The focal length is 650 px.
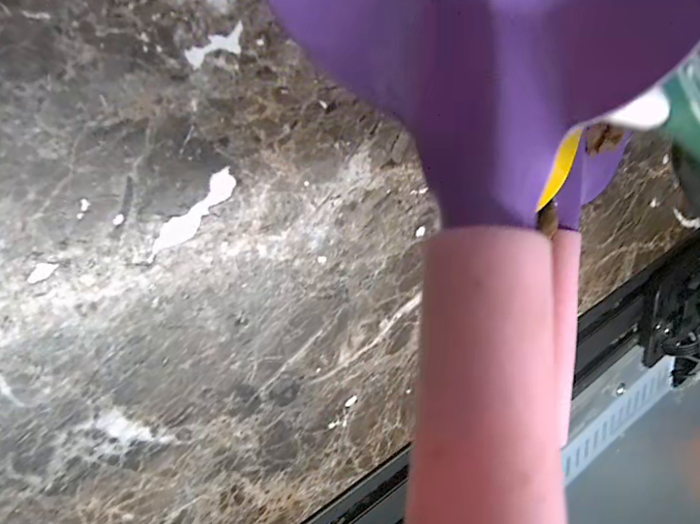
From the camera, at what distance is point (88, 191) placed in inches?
7.34

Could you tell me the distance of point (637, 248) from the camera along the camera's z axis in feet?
1.30

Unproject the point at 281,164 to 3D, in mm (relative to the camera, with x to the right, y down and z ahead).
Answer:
(-20, -29, 218)

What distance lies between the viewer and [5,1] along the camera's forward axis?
0.537 ft

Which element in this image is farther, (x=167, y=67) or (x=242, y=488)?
(x=242, y=488)

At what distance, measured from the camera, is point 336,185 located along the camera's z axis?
23.4 centimetres

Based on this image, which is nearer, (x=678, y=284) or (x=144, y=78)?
(x=144, y=78)

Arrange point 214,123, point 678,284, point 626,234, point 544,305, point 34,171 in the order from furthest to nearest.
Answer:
point 678,284, point 626,234, point 214,123, point 34,171, point 544,305

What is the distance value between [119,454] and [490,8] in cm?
17.7

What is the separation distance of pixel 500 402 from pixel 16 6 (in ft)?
0.47

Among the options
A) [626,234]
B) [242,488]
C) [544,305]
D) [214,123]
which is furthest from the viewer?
[626,234]

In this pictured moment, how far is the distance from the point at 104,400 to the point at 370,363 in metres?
0.10

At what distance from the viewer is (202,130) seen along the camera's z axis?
19.9cm

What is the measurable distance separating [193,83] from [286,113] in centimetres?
3.1

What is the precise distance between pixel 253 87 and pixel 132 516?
134mm

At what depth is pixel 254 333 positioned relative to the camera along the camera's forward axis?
0.759ft

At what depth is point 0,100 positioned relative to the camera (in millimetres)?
169

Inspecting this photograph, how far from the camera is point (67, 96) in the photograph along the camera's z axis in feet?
0.58

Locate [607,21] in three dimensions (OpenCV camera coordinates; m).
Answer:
(0.037, -0.032, 0.088)

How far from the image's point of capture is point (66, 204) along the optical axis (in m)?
0.18

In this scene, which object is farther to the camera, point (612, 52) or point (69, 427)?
point (69, 427)

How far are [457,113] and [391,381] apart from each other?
0.681ft

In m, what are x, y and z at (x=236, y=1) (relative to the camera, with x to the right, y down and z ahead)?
(-0.029, -0.068, 0.194)
